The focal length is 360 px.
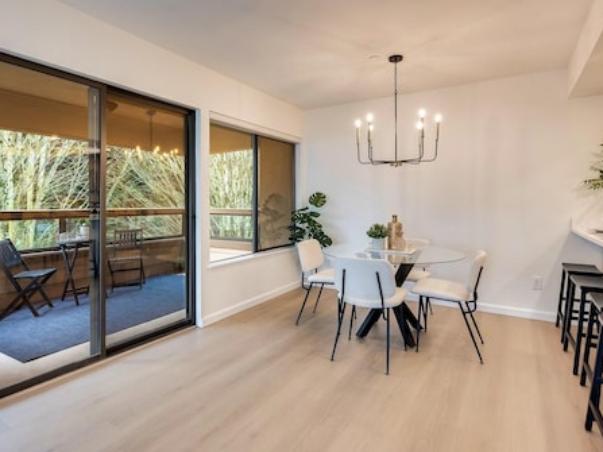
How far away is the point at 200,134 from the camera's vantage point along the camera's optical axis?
11.4 feet

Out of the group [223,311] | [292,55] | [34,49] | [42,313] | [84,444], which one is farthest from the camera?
[223,311]

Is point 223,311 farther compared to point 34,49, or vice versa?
point 223,311

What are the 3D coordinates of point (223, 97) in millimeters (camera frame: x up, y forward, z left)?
(1382, 3727, 848)

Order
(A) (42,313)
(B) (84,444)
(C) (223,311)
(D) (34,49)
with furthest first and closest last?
(C) (223,311)
(A) (42,313)
(D) (34,49)
(B) (84,444)

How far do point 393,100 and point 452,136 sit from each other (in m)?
0.88

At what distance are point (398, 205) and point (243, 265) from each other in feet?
6.82

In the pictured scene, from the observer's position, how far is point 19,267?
238 centimetres

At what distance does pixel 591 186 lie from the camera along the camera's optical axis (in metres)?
3.61

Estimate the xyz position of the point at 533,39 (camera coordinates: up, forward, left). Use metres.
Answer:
(1.55, 2.97, -1.92)

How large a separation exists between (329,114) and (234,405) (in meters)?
3.93

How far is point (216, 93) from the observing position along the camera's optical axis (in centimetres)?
363

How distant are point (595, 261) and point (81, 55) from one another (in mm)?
4886

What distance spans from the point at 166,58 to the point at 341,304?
263cm

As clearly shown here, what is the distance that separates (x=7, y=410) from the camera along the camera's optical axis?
2095mm

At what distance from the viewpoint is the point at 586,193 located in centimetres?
365

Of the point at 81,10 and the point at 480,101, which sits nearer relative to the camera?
the point at 81,10

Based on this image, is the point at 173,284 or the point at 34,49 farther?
the point at 173,284

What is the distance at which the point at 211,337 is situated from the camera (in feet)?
10.8

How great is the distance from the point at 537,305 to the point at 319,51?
11.3 ft

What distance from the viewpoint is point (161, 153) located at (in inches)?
128

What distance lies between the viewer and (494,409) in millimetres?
2232

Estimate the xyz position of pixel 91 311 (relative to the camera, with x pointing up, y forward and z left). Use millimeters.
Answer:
(-661, 2749, 1654)
